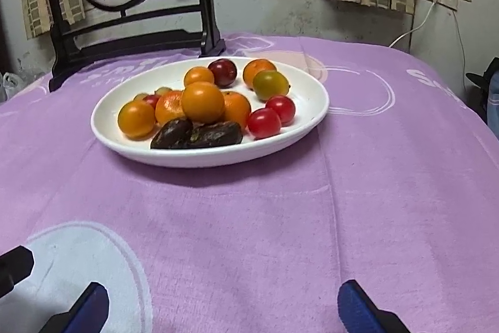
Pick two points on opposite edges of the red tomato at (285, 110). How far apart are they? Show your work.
Real span ~ 2.9 cm
Opposite edges: (272, 97), (293, 119)
Span in the image = sqrt((293 - 272)**2 + (119 - 97)**2) = 30 px
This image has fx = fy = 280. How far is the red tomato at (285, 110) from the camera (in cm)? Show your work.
Distance = focal length * real span / span in the image = 280 * 2.9 / 30 = 27.1 cm
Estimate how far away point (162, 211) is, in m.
0.205
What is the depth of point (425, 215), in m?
0.172
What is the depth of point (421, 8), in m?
0.651
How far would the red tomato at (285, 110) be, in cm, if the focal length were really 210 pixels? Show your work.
Distance = focal length * real span / span in the image = 210 * 2.9 / 30 = 20.3 cm
